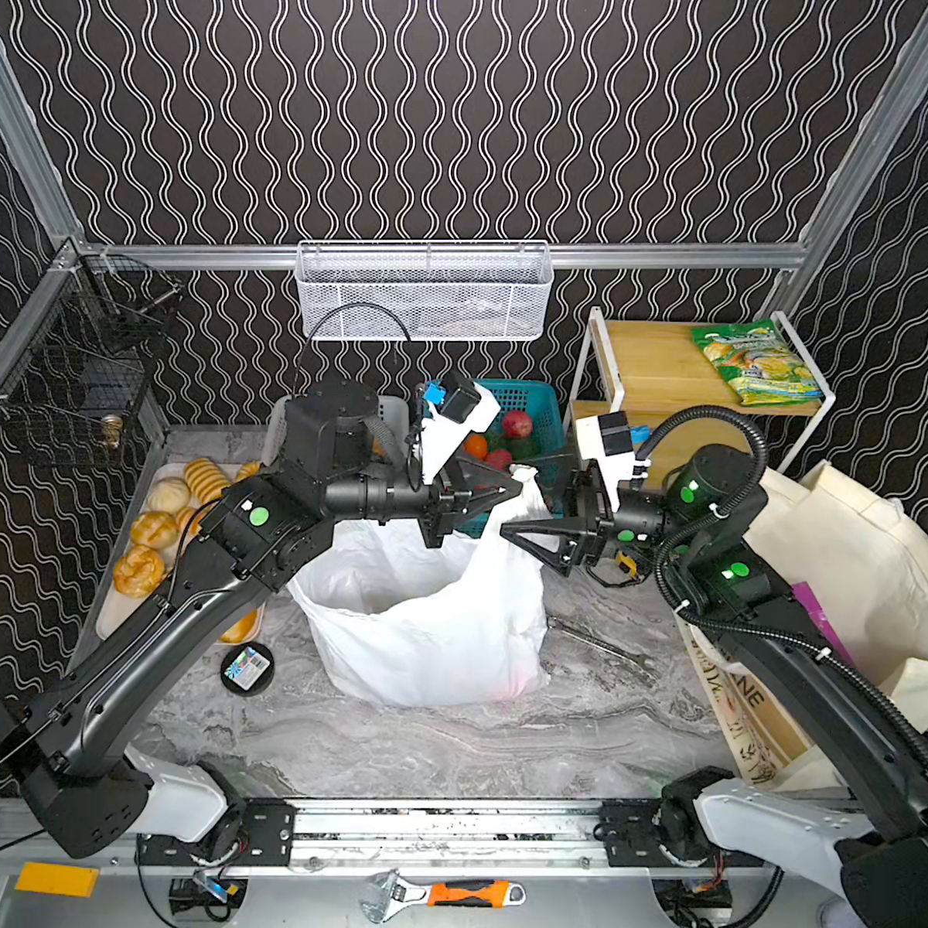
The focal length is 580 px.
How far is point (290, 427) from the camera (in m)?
0.45
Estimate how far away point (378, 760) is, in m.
0.82
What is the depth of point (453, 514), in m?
0.50
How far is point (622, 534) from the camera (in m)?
0.57
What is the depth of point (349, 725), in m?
0.85
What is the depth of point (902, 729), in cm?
43.0
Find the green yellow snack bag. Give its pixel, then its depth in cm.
(762, 369), 80.0 cm
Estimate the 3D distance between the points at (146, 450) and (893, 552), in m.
1.31
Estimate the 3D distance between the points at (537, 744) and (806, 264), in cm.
87.5
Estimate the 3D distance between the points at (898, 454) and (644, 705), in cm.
48.8
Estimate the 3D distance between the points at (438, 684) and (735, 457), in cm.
48.0
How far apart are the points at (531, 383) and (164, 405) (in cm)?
77.5
